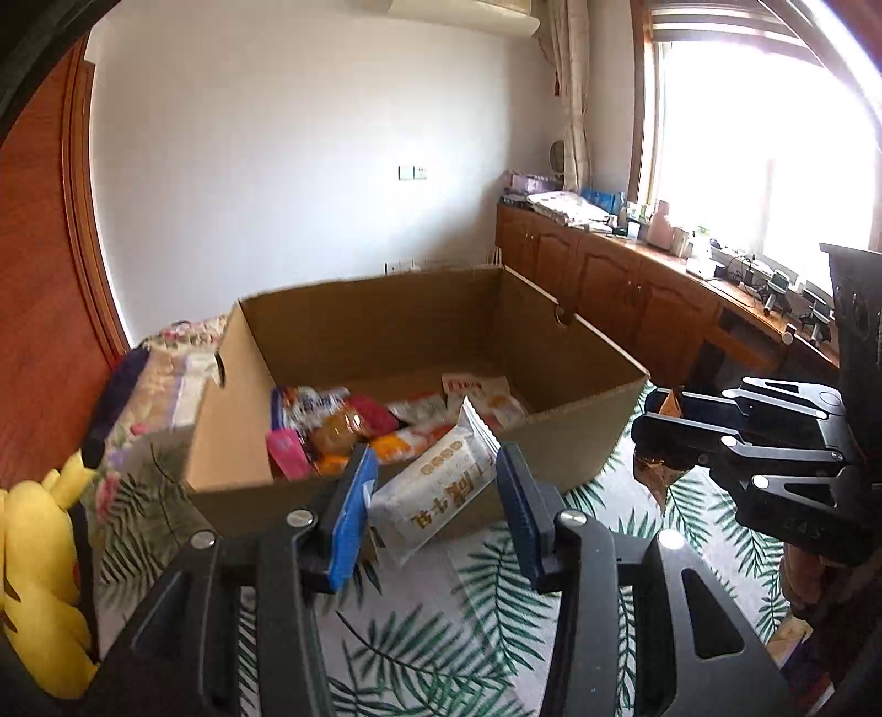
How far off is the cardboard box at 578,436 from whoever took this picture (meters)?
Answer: 0.212 meters
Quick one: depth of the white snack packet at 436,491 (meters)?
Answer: 0.107 meters
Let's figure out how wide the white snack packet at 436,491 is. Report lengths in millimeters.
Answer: 24 millimeters
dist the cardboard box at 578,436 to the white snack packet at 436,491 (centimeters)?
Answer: 14.2 centimeters
